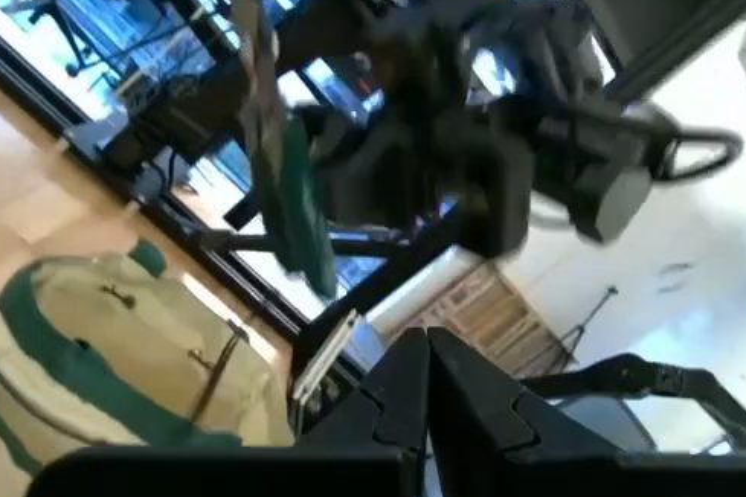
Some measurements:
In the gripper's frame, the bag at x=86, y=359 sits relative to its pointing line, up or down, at 0.084m down.
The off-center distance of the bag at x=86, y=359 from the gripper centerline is 0.167m to the left.
